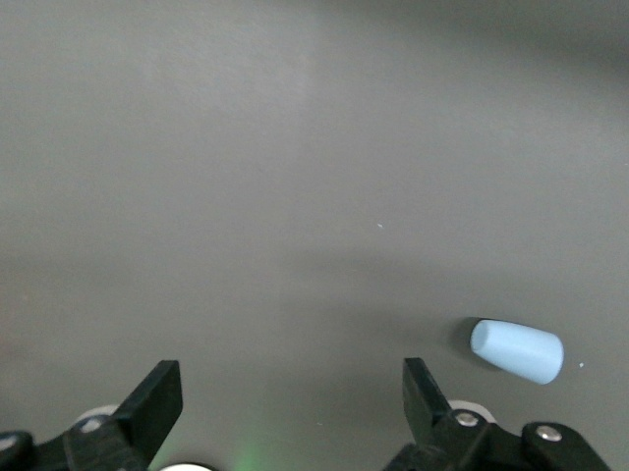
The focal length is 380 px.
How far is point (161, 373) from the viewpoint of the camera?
140 mm

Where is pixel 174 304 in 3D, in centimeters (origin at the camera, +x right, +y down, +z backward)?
(-22.0, 10.0, -58.5)

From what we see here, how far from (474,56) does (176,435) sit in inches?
29.33

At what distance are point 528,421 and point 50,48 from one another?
919mm

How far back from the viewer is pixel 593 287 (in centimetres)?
58.7

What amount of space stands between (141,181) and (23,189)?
0.17 m

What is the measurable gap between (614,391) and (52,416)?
3.081 ft

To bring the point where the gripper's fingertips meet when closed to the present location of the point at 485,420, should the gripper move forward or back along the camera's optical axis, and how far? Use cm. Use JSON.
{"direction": "back", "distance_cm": 5.3}

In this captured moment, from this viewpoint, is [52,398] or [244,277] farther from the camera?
[52,398]

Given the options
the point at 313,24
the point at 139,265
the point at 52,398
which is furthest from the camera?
the point at 52,398

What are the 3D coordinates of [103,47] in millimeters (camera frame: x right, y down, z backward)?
(-283, -254, -499)

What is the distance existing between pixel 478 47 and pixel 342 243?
0.32 meters

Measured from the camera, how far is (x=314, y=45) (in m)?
0.50

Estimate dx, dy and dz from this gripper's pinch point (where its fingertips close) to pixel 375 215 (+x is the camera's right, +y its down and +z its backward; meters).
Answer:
(0.095, -0.098, -0.391)

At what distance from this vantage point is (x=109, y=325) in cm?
59.2

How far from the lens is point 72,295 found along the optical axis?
580 mm

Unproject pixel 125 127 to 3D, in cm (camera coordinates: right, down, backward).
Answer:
(-26.6, -15.6, -52.3)

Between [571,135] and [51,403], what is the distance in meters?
0.91

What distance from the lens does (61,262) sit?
1.861 ft

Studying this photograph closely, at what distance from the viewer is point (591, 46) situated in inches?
19.92

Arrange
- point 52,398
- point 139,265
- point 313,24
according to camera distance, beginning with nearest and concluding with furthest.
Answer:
point 313,24, point 139,265, point 52,398

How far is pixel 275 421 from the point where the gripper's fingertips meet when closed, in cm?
53.5

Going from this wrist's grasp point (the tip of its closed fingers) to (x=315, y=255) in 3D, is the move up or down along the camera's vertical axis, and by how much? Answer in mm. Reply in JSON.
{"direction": "up", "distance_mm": 39}

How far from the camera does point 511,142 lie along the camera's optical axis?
21.03 inches

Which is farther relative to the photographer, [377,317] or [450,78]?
[377,317]

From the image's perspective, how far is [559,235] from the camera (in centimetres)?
56.7

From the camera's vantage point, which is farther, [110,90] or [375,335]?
[375,335]
